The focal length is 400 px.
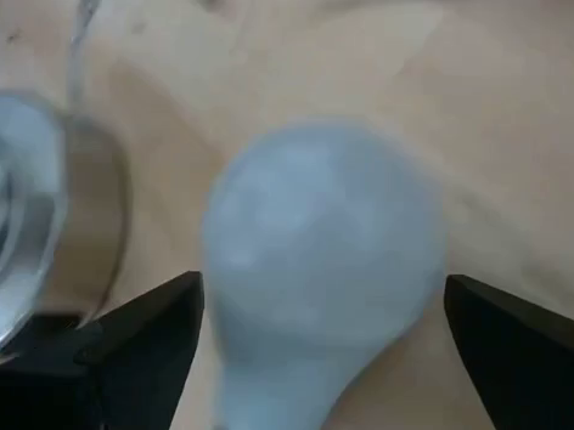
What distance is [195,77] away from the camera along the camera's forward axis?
184 millimetres

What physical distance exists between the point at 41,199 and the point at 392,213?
0.444ft

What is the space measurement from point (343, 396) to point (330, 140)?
3.44 inches

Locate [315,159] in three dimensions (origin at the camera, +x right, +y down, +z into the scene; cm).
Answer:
(1.0, -2.0, 14.0)

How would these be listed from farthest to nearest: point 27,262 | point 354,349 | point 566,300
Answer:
point 27,262 > point 354,349 > point 566,300

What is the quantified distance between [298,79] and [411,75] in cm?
4.4

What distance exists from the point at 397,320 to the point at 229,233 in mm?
68

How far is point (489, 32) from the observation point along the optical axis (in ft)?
0.416

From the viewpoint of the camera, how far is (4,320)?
0.146 metres

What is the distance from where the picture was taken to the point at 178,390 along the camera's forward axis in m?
0.087

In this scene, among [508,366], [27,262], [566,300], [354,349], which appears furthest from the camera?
[27,262]

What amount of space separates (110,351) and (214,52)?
15.5 cm

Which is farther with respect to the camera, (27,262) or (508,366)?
(27,262)

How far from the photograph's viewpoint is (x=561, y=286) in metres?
0.104

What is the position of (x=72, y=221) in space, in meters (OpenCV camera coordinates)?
(-0.087, 0.003, 0.159)

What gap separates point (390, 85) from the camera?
0.454 feet

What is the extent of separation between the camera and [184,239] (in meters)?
0.168

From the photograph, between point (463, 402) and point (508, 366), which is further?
point (463, 402)

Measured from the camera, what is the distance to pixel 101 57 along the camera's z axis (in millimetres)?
224

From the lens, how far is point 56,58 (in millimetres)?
247

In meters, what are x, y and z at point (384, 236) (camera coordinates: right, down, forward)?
(0.031, 0.007, 0.125)

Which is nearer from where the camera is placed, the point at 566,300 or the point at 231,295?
the point at 566,300

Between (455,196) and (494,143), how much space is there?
1.9 centimetres
